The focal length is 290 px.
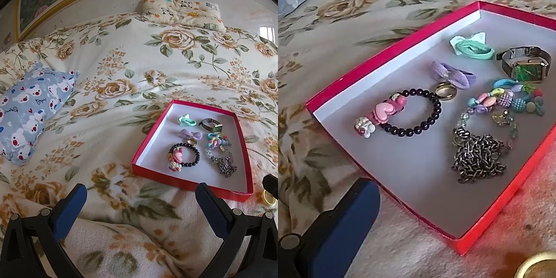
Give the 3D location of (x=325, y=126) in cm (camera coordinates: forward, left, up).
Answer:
(32.0, 10.5, 1.1)

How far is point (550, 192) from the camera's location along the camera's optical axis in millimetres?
188

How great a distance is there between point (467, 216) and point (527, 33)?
24.0cm

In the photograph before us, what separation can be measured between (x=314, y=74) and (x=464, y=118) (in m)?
0.247

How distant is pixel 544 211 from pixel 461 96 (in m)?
0.147

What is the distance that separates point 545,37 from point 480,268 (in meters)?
0.275

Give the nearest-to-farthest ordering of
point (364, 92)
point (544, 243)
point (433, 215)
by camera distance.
point (544, 243), point (433, 215), point (364, 92)

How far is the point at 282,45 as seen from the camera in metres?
0.520

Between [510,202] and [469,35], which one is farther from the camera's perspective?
[469,35]

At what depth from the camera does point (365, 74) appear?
34.4 cm

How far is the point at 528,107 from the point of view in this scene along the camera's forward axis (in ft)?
0.814

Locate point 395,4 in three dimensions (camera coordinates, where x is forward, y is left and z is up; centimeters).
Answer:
(47.9, 4.9, 23.6)

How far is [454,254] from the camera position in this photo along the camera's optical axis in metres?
0.185

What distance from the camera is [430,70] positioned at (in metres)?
0.322

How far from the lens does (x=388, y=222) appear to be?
22.2 cm

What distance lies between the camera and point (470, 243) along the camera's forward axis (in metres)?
0.179

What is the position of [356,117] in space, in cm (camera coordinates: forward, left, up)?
(31.1, 6.7, 2.2)

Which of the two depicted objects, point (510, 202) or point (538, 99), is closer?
point (510, 202)

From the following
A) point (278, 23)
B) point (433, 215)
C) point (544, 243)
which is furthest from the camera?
point (278, 23)

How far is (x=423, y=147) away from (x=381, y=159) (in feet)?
0.138

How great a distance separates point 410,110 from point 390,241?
136mm

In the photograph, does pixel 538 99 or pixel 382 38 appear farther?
pixel 382 38

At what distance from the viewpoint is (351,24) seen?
1.534ft
